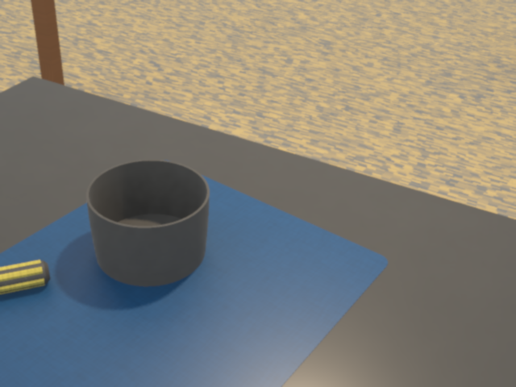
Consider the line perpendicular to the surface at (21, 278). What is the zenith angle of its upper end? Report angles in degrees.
~67 deg

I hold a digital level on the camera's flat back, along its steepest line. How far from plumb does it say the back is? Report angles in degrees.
~34 deg

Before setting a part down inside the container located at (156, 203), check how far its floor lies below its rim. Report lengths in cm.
~5.5 centimetres

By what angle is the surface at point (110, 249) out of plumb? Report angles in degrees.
~3 deg

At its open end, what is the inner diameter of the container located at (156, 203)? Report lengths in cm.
~9.4 centimetres

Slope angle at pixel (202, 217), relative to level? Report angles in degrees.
~88 deg

